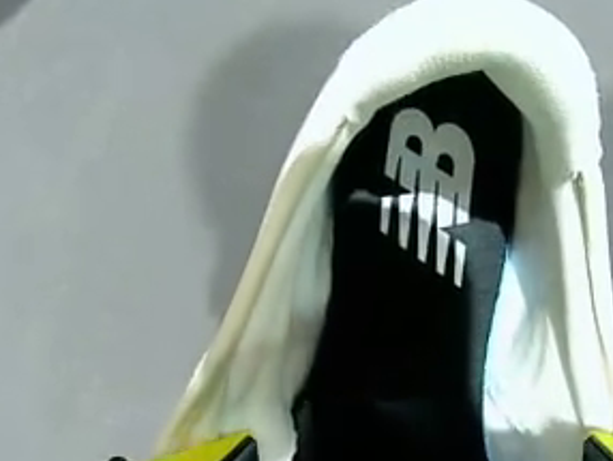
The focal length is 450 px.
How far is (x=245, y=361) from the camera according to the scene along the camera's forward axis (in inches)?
4.13

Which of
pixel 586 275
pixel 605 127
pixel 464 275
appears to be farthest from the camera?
pixel 605 127

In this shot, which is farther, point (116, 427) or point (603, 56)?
point (116, 427)

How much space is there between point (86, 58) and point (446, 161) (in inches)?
7.74

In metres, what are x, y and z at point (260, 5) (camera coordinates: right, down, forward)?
(-0.027, -0.108, 0.201)

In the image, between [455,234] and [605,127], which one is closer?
[455,234]

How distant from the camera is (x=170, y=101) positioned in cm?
20.5

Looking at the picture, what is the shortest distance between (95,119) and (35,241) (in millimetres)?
69

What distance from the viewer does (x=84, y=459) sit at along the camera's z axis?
0.20 m

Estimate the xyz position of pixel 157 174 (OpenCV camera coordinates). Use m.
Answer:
(-0.070, -0.026, 0.203)

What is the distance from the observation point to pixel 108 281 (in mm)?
204

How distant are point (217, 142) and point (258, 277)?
0.11 metres

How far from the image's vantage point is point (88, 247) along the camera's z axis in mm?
207

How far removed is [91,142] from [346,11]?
5.40 inches

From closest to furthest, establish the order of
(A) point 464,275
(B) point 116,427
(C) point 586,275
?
(C) point 586,275 → (A) point 464,275 → (B) point 116,427

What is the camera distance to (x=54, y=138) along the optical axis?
21.4 centimetres

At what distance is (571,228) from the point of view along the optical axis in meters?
0.09

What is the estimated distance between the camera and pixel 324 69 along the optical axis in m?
0.19

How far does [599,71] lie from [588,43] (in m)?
0.02

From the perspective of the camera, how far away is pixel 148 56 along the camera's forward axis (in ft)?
0.68

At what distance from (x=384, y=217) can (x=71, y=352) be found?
172 mm

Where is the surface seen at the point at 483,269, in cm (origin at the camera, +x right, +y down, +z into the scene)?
(5.5, 1.2, 13.4)

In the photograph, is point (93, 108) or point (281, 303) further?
point (93, 108)
